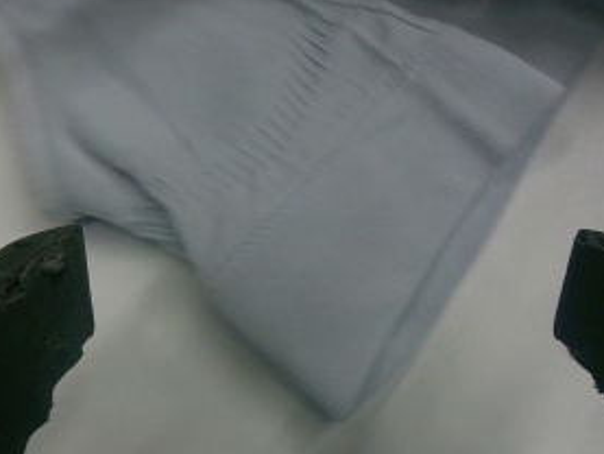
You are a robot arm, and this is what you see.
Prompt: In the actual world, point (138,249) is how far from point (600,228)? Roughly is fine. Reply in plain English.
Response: I'd say 19 centimetres.

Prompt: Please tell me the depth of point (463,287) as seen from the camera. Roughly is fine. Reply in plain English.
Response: 18 centimetres or so.

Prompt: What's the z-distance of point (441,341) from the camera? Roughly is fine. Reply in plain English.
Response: About 17 centimetres.

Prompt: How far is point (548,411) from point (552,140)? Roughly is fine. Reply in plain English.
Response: It comes to 13 centimetres.

